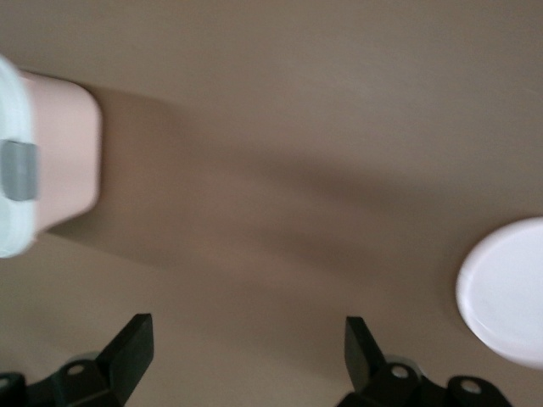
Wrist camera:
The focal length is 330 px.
Taking depth into account, point (108, 291) and the pink plate at (509, 292) are 602 millimetres apart.
In the depth comparison of point (24, 89) and the pink plate at (509, 292), the closer one is point (24, 89).
The nearer to the camera, of point (355, 387) and point (338, 253), is point (355, 387).
The vector from point (338, 253) to point (246, 281) has a length of 144 millimetres.
The camera sees point (264, 312) at a depth of 499 millimetres.
